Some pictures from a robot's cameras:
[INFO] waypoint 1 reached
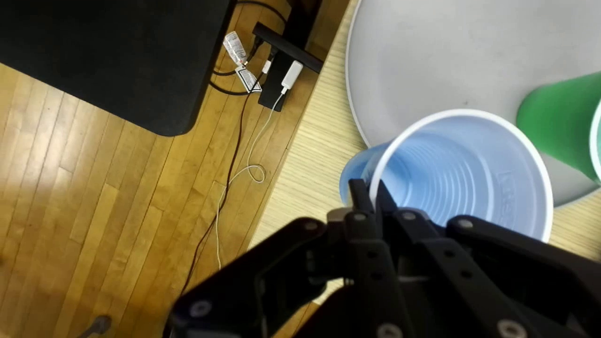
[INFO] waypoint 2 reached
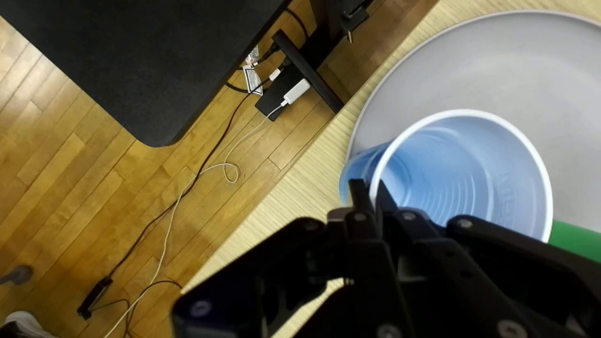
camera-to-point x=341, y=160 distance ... 30.4 cm
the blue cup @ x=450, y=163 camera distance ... 21.7 cm
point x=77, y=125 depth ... 110.7 cm
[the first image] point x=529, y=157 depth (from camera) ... 15.6 cm
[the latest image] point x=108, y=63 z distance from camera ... 26.4 cm
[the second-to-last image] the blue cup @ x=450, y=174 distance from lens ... 22.2 cm
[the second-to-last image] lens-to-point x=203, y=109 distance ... 107.4 cm
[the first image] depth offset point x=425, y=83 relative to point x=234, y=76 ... -73.0 cm
